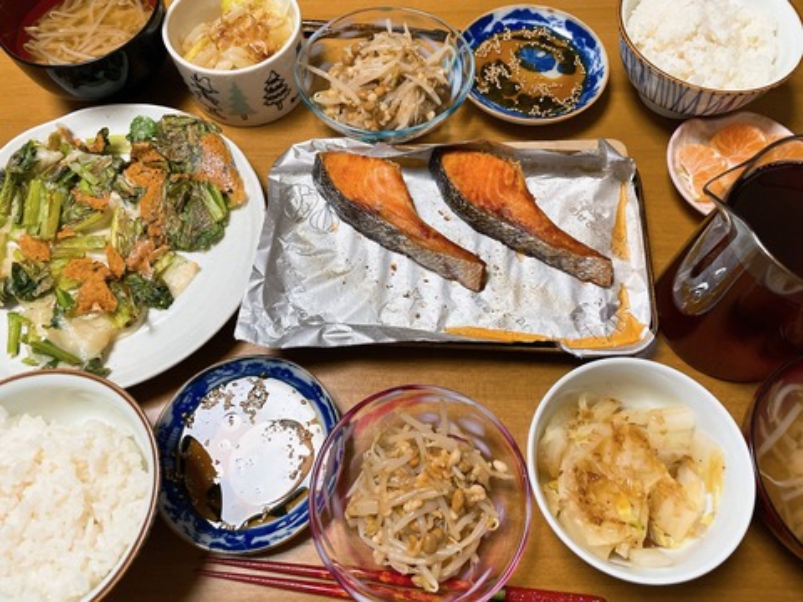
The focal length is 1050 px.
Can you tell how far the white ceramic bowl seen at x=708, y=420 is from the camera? 52.1 cm.
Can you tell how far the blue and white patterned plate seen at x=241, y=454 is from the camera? 55.3 cm.
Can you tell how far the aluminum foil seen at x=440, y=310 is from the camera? 60.9 cm.
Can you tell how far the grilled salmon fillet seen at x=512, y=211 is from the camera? 62.5 cm.
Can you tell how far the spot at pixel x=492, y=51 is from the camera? 69.7 cm.
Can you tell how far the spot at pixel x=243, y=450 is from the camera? 55.3 cm.
